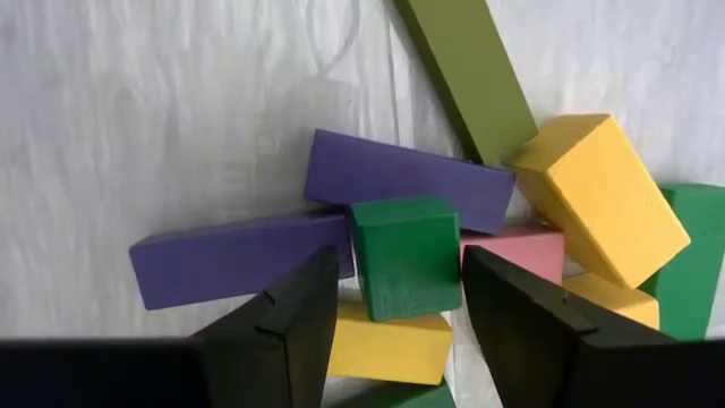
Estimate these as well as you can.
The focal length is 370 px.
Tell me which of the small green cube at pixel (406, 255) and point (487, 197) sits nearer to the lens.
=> The small green cube at pixel (406, 255).
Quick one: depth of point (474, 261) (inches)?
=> 3.8 inches.
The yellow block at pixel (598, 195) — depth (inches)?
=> 5.0 inches.
